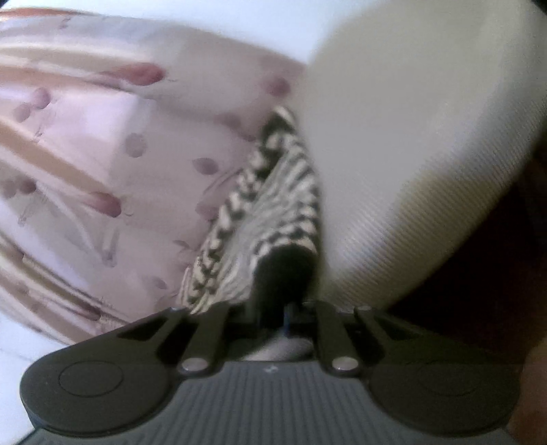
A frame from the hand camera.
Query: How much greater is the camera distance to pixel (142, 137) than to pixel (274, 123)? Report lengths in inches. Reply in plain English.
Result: It's 9.2 inches deeper.
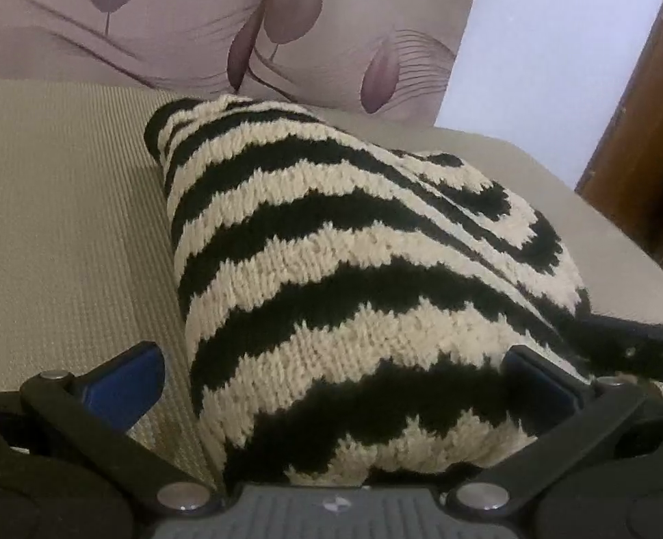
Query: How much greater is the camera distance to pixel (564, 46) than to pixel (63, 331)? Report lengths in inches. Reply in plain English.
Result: It's 16.4 inches deeper.
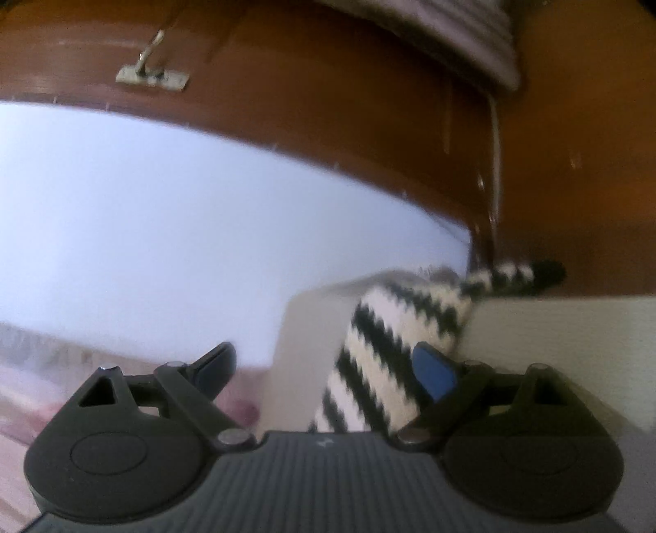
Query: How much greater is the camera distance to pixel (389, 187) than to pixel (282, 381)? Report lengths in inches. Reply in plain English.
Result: It's 6.4 inches deeper.
